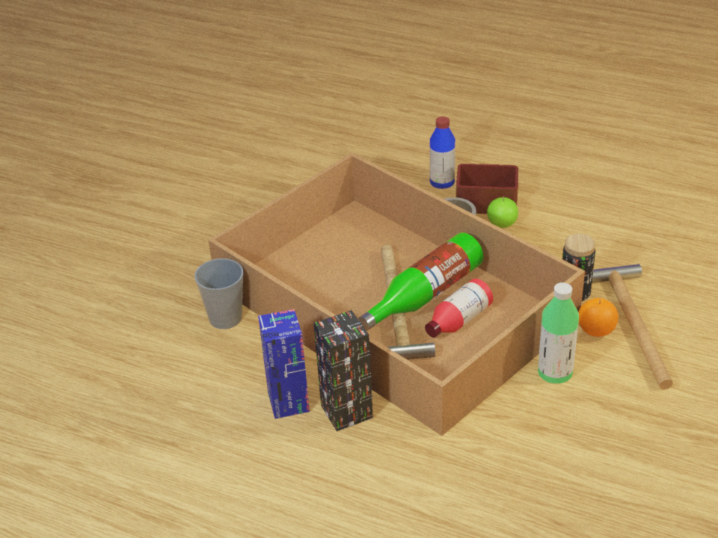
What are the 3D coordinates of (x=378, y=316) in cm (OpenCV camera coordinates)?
(3.6, 8.7, 212.9)

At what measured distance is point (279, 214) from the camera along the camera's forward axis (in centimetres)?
236.0

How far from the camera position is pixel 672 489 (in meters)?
1.88

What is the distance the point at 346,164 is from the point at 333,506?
833mm

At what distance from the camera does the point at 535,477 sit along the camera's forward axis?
191.5 cm

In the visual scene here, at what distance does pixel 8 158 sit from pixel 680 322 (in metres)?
1.57

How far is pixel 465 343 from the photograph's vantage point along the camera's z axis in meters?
2.16

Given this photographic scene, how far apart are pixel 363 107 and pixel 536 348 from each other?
94.5 centimetres

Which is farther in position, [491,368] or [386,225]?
[386,225]

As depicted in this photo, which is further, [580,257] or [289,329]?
[580,257]

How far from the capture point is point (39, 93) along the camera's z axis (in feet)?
9.65

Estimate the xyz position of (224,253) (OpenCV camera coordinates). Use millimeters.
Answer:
(-258, -30, 2228)

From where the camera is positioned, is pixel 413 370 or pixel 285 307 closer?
pixel 413 370

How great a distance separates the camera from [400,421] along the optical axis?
2.02m

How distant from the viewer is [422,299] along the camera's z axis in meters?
2.17

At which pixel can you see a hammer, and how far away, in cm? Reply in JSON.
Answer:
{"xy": [400, 317], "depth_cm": 218.8}

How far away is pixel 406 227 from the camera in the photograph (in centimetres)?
244.0

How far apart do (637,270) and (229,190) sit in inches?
35.67

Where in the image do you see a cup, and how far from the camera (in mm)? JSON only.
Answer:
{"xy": [221, 291], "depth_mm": 2149}
